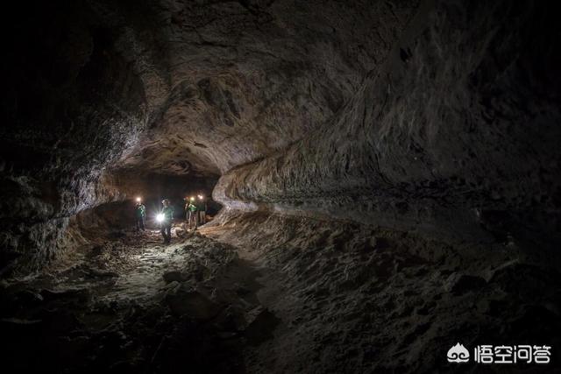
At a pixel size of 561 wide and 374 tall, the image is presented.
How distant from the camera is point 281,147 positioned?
6.13 metres

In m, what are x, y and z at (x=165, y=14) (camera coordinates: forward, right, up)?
(3.46, -1.48, 2.21)

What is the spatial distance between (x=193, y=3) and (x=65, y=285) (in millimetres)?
4168

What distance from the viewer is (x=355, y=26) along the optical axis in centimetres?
297

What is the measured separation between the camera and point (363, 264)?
3.20 m

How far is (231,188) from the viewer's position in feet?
30.3

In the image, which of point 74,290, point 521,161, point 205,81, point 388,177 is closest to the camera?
point 521,161

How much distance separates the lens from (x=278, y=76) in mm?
4637

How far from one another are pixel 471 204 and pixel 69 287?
16.2 ft

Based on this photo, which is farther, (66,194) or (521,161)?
(66,194)

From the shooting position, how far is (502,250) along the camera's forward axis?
2184 mm

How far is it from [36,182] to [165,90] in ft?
9.17

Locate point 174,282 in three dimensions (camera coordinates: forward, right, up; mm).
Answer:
(3918, -1530, -1384)

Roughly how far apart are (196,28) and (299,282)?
3.77m

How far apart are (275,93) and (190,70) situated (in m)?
1.69

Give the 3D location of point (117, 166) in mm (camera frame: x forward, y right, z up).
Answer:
(10312, -6232, 769)

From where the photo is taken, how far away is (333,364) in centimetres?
207

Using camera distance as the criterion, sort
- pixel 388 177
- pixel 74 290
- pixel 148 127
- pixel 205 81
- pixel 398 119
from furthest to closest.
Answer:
pixel 148 127 → pixel 205 81 → pixel 74 290 → pixel 388 177 → pixel 398 119

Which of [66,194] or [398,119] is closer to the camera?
[398,119]

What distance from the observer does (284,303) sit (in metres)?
3.22

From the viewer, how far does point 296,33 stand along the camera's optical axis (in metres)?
3.55

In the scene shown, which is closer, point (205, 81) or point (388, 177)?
point (388, 177)

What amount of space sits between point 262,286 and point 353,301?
5.10 feet
